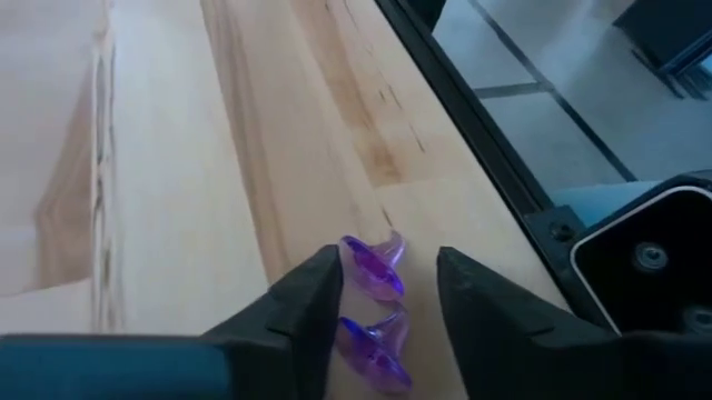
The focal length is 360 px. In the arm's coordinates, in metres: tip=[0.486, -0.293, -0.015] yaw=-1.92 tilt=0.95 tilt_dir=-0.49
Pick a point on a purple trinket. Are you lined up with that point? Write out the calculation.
Purple trinket: at (373, 267)
Going straight down, the gripper lands at: (389, 269)
Gap right in the picture ~ -0.004 m
Gap up in the picture ~ 0.001 m
Picture right, in the arm's axes = (cos(yaw), sin(yaw)) = (cos(-1.92), sin(-1.92)) = (-0.342, -0.940)
Picture up, in the arm's axes = (-sin(yaw), cos(yaw)) = (0.940, -0.342)
Move = gap right * picture right + gap up * picture up = -0.004 * (-0.342, -0.940) + 0.001 * (0.940, -0.342) = (0.002, 0.003) m
New position = tip + move = (0.486, -0.293) + (0.002, 0.003) = (0.488, -0.290) m
Length of the move = sqrt(0.002**2 + 0.003**2) = 0.004 m
Lined up (within 0.02 m)? 0.004 < 0.02, so yes
